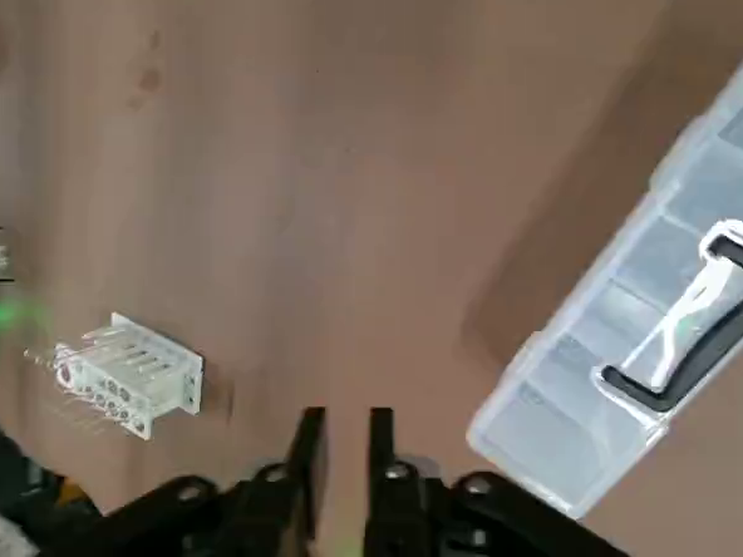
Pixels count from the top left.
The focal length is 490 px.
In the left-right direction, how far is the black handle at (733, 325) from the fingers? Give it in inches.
Probably 9.7 inches right.
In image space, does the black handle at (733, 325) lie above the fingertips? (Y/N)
Y.
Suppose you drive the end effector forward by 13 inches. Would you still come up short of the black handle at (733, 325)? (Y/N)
N
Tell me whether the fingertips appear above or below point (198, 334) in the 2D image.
The fingertips appear below point (198, 334) in the 2D image.
